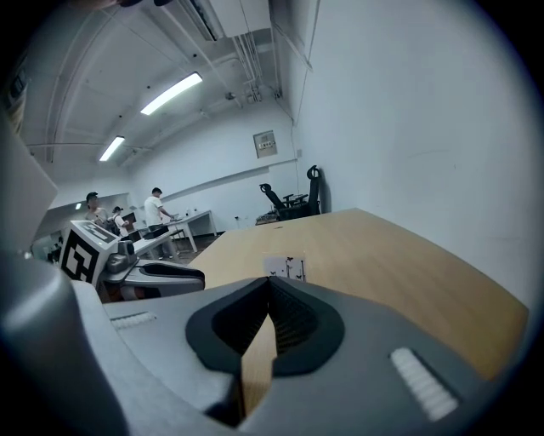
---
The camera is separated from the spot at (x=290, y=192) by 2.83 metres.
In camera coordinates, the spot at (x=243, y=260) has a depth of 0.52 metres.
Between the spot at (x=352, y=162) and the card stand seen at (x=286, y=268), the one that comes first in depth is the card stand seen at (x=286, y=268).
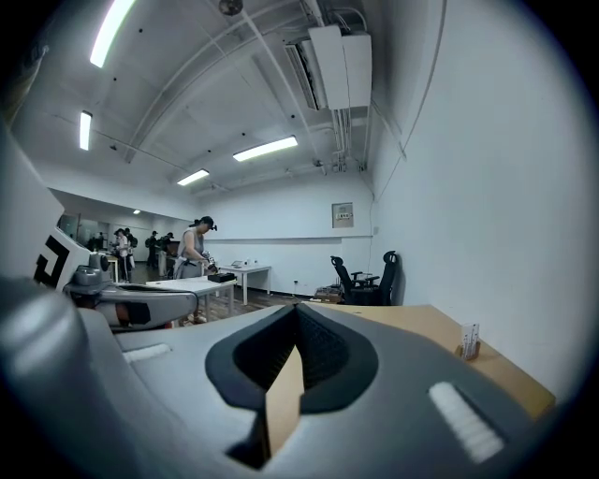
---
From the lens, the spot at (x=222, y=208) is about 4.32 metres away.
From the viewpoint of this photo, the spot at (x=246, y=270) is 2.78 metres away.
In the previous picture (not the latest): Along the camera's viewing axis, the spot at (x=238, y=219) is 3.26 metres out.
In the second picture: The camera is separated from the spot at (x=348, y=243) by 2.92 metres.
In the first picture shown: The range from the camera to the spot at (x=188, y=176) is 3.02 metres.
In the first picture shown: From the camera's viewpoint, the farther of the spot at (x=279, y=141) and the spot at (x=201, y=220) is the spot at (x=201, y=220).
